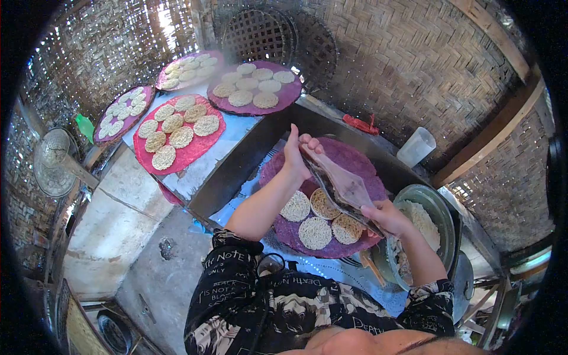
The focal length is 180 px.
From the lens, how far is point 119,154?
2.116 feet

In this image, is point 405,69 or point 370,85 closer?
point 405,69

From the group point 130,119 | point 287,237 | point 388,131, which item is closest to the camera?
point 287,237

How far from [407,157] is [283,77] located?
0.600 meters

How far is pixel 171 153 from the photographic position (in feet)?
1.453

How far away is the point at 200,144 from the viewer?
1.554ft

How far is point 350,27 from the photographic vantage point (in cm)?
44.3

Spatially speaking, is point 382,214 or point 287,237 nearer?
point 382,214

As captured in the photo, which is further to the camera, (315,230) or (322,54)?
(322,54)

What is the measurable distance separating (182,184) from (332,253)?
1.357 feet

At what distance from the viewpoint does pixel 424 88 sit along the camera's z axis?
45.0 cm

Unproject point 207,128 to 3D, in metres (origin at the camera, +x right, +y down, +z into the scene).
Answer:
(-0.227, -0.150, 0.493)

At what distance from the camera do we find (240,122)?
1.697ft

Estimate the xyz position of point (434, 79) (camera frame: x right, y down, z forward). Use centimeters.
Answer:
(52.0, -34.4, 39.1)

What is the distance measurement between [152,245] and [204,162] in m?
1.303

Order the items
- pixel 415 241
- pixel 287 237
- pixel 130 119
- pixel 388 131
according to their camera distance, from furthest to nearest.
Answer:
pixel 388 131, pixel 130 119, pixel 287 237, pixel 415 241

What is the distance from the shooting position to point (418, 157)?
0.599m

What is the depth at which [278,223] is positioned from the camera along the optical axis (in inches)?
16.86

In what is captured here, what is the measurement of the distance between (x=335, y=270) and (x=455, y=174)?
0.639 metres

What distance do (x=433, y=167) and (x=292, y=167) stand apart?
74.0 cm

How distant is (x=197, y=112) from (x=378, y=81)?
0.675 meters

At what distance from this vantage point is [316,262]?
1.911ft

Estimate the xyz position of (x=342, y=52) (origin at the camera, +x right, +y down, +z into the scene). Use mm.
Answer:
(224, -483, 548)
